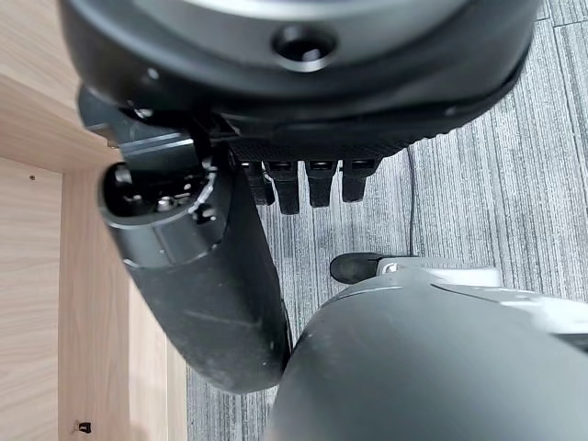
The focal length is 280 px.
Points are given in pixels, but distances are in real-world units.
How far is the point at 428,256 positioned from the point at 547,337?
0.50m

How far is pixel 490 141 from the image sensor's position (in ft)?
1.75

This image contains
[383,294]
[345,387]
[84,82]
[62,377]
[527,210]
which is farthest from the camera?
[62,377]

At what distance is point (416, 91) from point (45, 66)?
0.48 metres

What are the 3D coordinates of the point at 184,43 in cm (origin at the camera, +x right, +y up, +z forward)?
(-1.8, 3.1, 4.6)

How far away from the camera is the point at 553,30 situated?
51.6cm

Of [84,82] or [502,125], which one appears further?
[502,125]

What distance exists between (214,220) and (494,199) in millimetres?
618

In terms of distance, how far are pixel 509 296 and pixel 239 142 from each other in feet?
0.46

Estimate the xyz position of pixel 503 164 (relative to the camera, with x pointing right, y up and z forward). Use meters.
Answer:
(0.398, 0.126, 0.526)

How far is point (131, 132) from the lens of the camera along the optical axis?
61mm

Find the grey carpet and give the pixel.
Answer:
[487, 184]

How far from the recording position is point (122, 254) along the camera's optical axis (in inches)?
2.58

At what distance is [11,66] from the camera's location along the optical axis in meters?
0.34

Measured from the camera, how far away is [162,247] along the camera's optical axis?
0.06 m

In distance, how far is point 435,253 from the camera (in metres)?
0.55

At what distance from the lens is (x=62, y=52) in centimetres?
33.9

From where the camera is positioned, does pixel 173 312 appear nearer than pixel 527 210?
Yes
